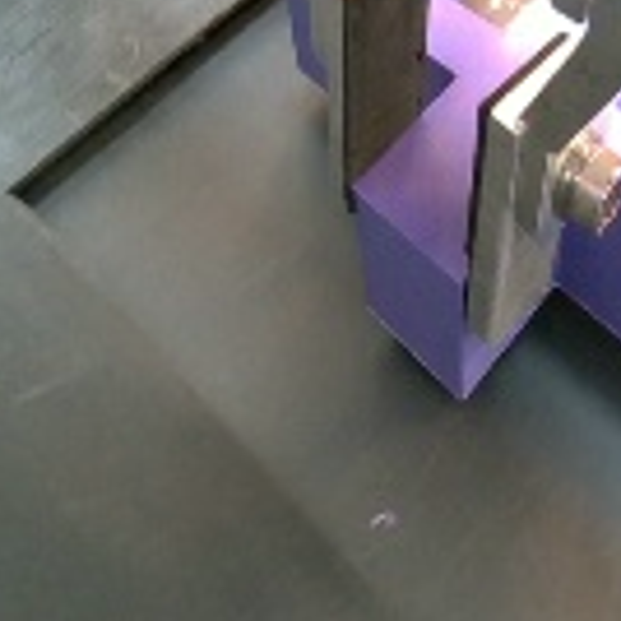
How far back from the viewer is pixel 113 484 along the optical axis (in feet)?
0.41

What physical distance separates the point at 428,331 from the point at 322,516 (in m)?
0.04

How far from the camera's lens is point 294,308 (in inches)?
7.31

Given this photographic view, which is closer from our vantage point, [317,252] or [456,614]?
[456,614]

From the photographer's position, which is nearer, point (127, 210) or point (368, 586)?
point (368, 586)

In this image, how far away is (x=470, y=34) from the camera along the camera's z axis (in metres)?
0.17

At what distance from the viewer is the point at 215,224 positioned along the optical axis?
20.4cm

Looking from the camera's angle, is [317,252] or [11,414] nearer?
[11,414]

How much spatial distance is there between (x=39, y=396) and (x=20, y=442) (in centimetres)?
1.4

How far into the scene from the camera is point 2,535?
103 millimetres

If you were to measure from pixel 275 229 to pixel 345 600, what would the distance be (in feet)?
0.30

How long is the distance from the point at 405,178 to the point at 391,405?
0.04 metres

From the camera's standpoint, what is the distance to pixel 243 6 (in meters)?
0.25

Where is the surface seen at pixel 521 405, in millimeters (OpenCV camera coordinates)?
(48, 16, 161)

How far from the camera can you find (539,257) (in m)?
0.14

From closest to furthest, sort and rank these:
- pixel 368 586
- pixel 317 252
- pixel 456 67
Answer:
pixel 368 586 < pixel 456 67 < pixel 317 252

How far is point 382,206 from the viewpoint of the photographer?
15.2 cm

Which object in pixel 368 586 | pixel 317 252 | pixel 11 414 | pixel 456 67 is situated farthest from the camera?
pixel 317 252

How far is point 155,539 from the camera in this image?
0.12m

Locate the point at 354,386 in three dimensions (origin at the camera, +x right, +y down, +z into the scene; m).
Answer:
(0.011, 0.014, 0.171)

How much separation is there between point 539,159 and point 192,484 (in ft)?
0.25

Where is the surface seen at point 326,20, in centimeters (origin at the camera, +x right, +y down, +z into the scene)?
(0.3, -4.1, 14.1)

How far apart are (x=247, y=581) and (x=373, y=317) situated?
2.87 inches
